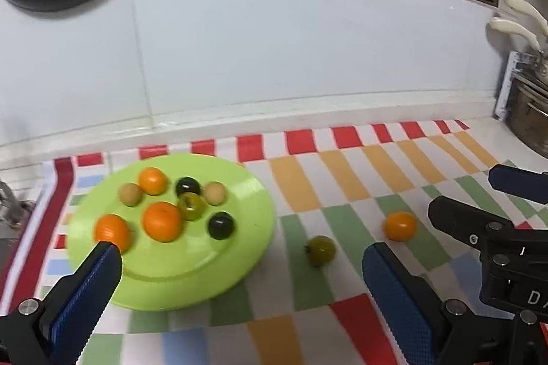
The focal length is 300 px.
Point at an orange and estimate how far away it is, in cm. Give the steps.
Position in the image: (162, 221)
Edge pixels: (162, 201), (162, 242)
Apparent span = 242 - 201 = 41 px
Actual span ≈ 3.9 cm
Distance = focal length · actual span / apparent span = 300 · 3.9 / 41 = 28.5 cm
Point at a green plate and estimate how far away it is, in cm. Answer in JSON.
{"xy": [184, 272], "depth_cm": 25.4}
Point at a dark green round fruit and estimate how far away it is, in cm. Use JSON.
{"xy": [222, 224], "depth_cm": 27.6}
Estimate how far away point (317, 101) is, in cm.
43.2
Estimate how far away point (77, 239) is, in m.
0.27
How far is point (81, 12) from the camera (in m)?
0.30
